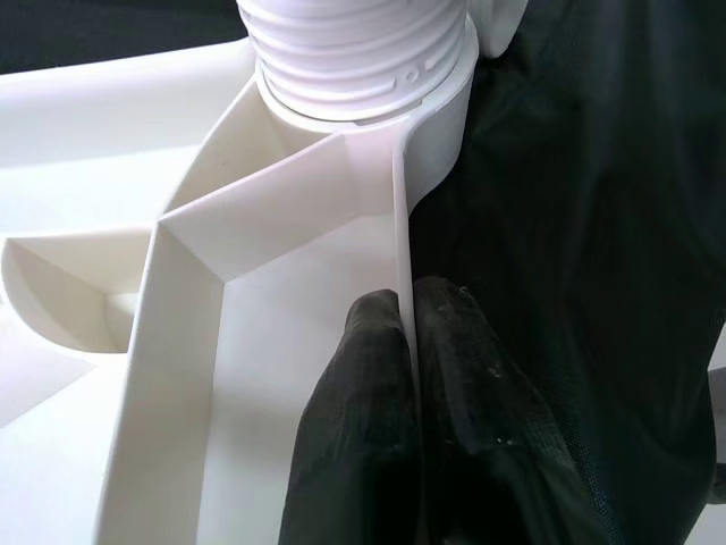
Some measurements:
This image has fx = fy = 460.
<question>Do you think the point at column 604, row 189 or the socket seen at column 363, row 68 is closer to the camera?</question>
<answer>socket seen at column 363, row 68</answer>
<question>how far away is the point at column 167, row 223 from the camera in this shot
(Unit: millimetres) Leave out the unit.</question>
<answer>116</answer>
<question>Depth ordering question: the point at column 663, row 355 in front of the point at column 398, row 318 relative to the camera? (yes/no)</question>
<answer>No.</answer>
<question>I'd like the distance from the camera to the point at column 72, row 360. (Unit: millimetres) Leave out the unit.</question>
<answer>116</answer>
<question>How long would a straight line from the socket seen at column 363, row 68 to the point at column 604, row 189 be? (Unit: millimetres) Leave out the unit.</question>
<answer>69</answer>
